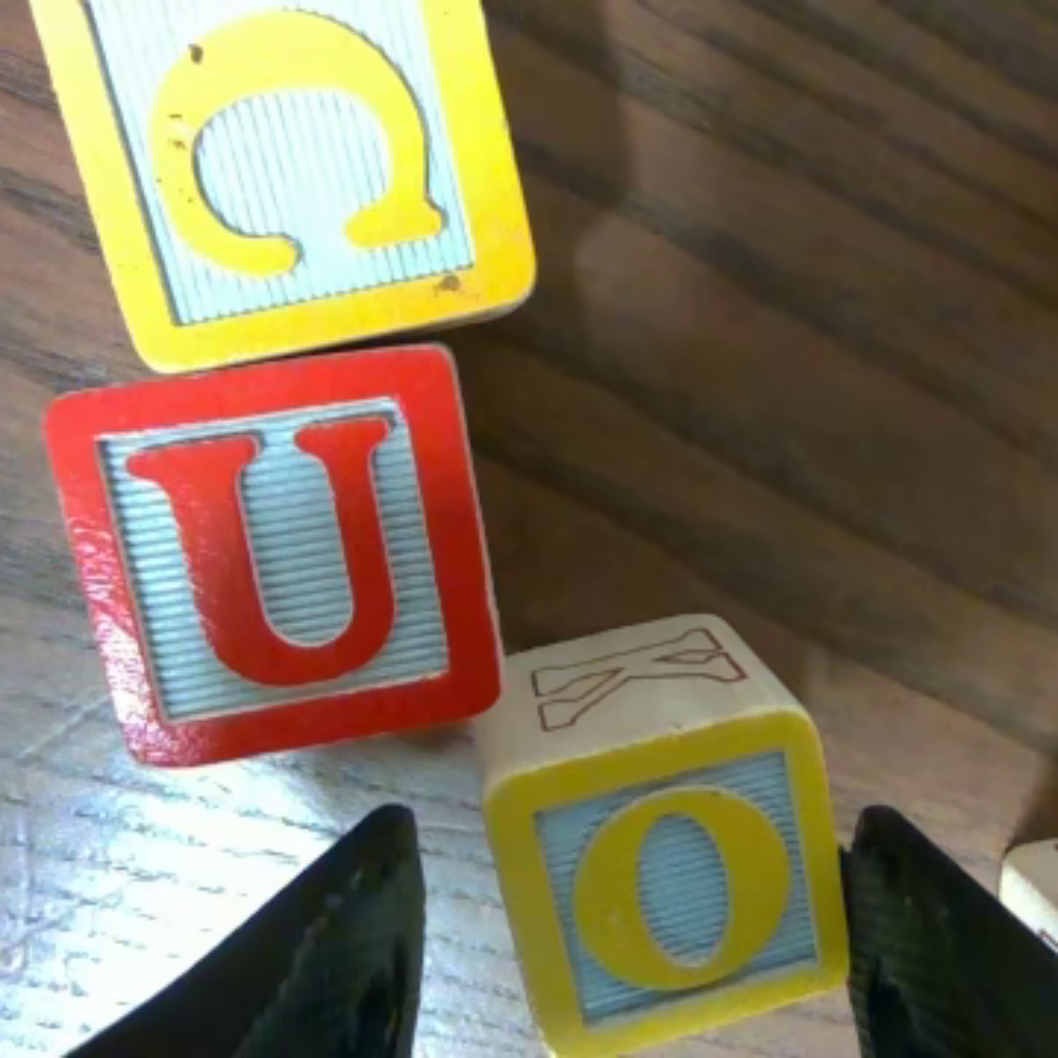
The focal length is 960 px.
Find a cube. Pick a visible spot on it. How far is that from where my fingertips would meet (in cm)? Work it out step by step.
Where the fingertips would meet: pixel (614, 868), depth ≈ 9.5 cm
Cube: pixel (268, 483), depth ≈ 7.1 cm
Forward = object depth - fingertip depth = 7.1 - 9.5 = -2.4 cm
Right of the fingertips ≈ -2.6 cm
Down from the fingertips ≈ -3.7 cm
Distance = sqrt(forward^2 + right^2 + down^2) = sqrt((-2.4)^2 + (-2.6)^2 + (-3.7)^2) = 5.1 cm
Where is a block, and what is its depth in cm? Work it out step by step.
Pixel: (653, 765)
Opposite edges: (496, 871), (828, 792)
Size in pixels = sqrt((828 - 496)^2 + (871 - 792)^2) = 341 px
True size ≈ 2.9 cm
Depth = focal length * true size / size in pixels = 960 * 2.9 / 341 = 8.2 cm
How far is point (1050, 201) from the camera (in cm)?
11.0
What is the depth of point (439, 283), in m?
0.07
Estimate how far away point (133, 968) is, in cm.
10.8
